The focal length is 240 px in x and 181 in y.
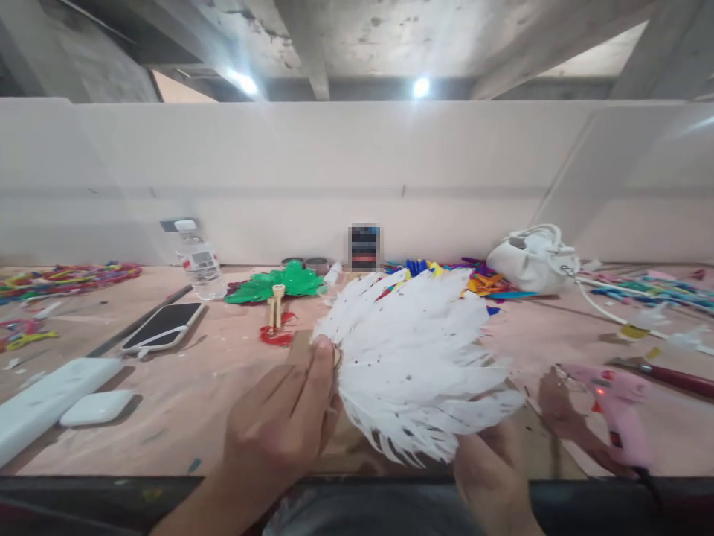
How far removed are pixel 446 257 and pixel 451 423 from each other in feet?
2.179

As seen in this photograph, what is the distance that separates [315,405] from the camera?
0.541ft

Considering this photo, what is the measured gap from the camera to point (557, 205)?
633mm

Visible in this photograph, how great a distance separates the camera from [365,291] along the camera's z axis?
0.785 ft

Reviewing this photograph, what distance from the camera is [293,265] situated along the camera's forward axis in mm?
649

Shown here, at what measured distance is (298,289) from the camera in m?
0.543

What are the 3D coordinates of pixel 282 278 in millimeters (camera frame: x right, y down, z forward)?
(-183, 36, 578)

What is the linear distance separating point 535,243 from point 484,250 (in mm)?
169

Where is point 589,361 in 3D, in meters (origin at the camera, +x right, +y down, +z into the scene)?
(0.359, 0.193, 0.372)

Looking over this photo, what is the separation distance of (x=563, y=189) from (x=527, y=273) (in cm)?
30.5

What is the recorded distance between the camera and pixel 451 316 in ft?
0.527

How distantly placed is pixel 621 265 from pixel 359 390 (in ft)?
3.422

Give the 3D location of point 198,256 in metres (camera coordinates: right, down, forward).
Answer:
(-0.319, -0.030, 0.469)

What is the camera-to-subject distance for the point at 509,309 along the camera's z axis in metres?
0.511

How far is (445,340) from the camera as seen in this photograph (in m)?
0.153

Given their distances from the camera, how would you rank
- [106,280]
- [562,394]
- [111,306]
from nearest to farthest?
[562,394] → [111,306] → [106,280]

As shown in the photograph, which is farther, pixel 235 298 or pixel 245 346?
pixel 235 298

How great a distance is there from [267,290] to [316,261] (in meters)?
0.186

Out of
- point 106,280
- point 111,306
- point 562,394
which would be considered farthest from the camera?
point 106,280

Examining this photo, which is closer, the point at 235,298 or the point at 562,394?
the point at 562,394

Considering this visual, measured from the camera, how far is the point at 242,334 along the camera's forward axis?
16.62 inches

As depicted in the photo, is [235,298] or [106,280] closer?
[235,298]

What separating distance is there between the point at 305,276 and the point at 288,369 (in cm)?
41.7
